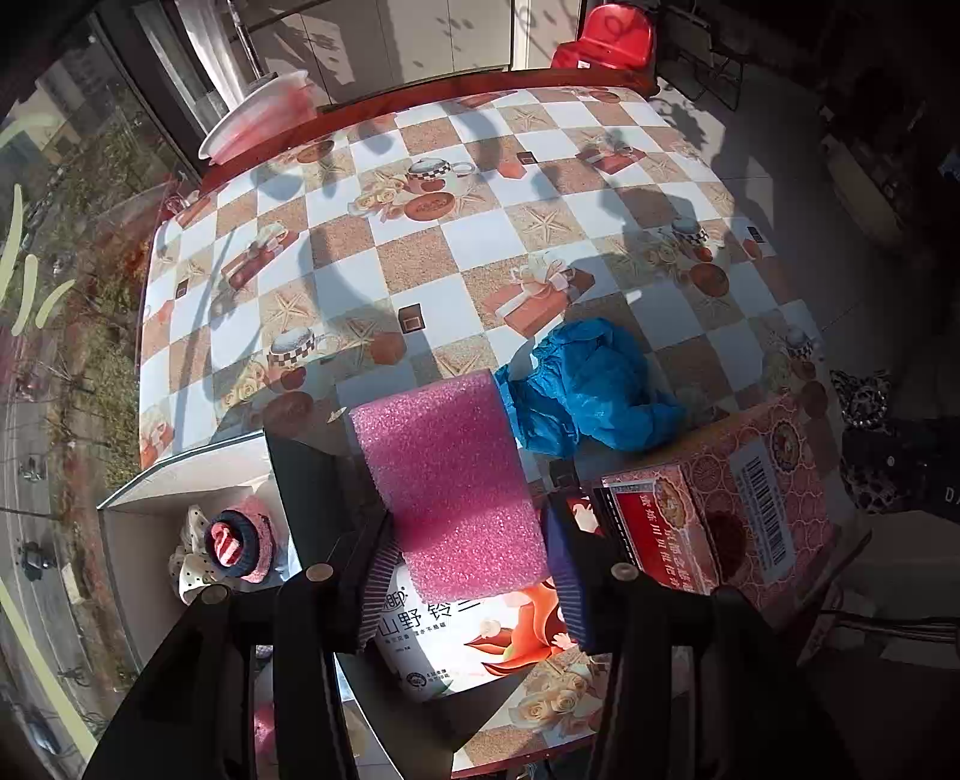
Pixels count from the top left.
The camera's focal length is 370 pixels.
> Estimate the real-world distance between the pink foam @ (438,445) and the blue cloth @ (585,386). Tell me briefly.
Somewhere around 16.2 centimetres.
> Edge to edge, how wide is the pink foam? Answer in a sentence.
It's about 4.0 centimetres across.
